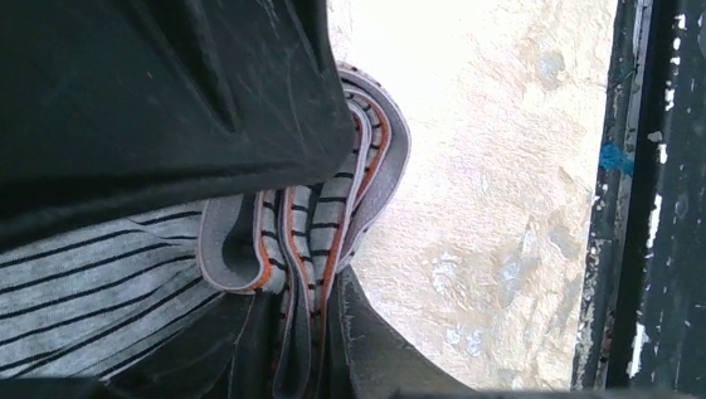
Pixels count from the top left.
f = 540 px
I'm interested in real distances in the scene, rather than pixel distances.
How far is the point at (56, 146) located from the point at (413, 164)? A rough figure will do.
Just about 12 centimetres.
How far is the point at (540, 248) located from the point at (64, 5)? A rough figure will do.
Just about 16 centimetres.
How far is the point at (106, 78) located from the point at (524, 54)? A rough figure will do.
Just about 15 centimetres.
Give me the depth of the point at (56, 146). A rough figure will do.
About 6 centimetres.
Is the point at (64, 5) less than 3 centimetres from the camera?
Nope.
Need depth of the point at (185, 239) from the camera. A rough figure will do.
The depth is 14 centimetres.
